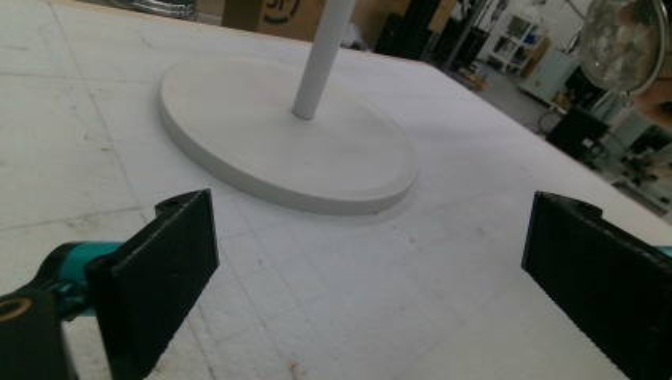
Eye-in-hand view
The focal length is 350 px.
Does the spot at column 580, row 86 fall at a range of less than 6000 millimeters from the camera? Answer in JSON. -> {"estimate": true}
Does the spot at column 442, row 255 fall at a range of less than 100 millimeters from the camera? Answer in JSON. -> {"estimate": false}
Does the spot at column 313, row 303 fall at a range of less than 360 millimeters from the camera? Answer in JSON. -> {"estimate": true}
Does the spot at column 433, row 231 fall at a range of less than 500 millimeters from the camera? Answer in JSON. -> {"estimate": true}
Does the spot at column 270, row 217 fall at a range of less than 100 millimeters from the camera? Answer in JSON. -> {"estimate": false}
Does the spot at column 536, row 22 fall at a range of less than 4400 millimeters from the camera? Answer in JSON. -> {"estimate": true}
How far does the camera sit from the spot at column 78, row 154 (mm)? Answer in JSON. -> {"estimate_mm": 178}
How far would I have to move to get from the spot at column 78, row 154 to the spot at column 442, row 255 in a straight line (mm)? Answer in JSON. -> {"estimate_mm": 221}
